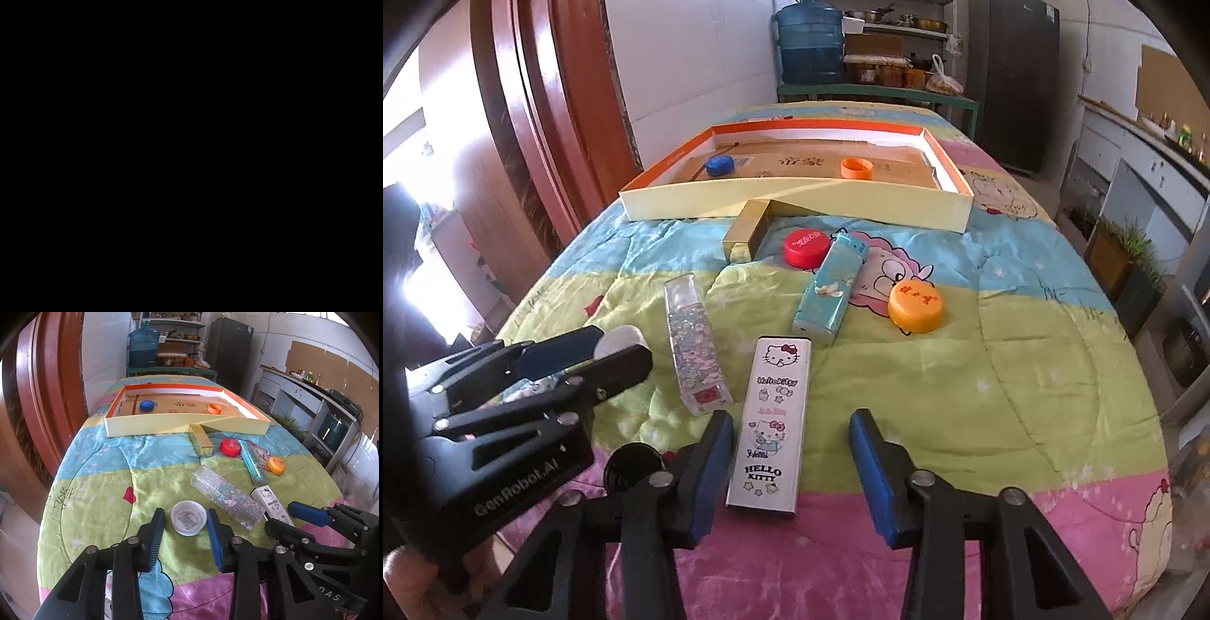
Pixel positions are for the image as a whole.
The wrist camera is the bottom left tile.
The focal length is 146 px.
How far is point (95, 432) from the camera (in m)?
0.21
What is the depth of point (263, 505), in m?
0.14
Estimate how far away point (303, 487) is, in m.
0.17
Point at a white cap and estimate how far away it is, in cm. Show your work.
Position in the image: (188, 517)
Opposite edges: (188, 500), (188, 536)
Span in pixels = 536 - 500 = 36 px
True span ≈ 3.1 cm
Distance = focal length × true span / span in pixels = 146 × 3.1 / 36 = 12.6 cm
